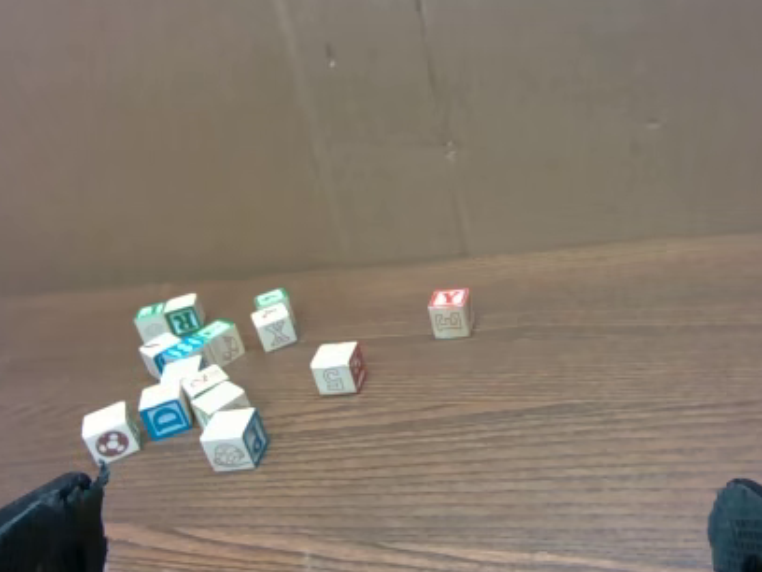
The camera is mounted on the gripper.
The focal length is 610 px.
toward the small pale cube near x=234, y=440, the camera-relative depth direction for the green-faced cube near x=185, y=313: closer
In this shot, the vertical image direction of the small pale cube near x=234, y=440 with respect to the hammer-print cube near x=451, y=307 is down.
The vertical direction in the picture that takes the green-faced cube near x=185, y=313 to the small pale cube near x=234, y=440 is down.
